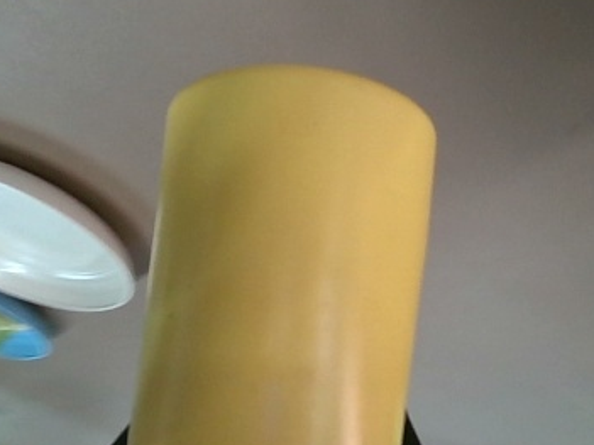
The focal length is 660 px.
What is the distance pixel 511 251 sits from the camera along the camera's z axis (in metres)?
0.371

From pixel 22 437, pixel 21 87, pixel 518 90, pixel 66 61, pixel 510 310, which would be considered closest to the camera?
pixel 518 90

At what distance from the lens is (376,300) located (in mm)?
118

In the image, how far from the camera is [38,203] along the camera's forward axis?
1.351ft

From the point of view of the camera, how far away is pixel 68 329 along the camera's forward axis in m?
0.682

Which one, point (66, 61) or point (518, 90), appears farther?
point (66, 61)

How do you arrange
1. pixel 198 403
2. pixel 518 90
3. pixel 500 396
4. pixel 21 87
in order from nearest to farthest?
pixel 198 403, pixel 518 90, pixel 21 87, pixel 500 396

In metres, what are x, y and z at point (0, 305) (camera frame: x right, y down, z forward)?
(-0.268, 0.075, 0.605)

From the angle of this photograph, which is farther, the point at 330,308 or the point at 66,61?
the point at 66,61

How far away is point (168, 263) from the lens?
12.4 cm

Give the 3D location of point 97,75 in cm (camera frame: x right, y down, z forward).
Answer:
(-10.2, -7.6, 33.6)

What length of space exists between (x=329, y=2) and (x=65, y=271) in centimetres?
37.0

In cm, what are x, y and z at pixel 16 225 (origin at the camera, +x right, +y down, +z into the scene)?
(-20.9, 0.2, 49.5)

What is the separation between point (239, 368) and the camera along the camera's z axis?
0.111 meters

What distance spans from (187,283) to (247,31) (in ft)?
0.629

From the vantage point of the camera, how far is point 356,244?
0.381ft

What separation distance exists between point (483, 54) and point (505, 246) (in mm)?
141

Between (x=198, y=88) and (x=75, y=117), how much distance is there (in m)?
0.268

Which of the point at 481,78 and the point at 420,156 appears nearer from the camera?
the point at 420,156

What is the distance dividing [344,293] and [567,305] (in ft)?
1.093

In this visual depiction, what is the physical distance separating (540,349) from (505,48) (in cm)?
27.0

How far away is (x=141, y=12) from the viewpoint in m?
0.293

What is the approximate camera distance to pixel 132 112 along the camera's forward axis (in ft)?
1.163
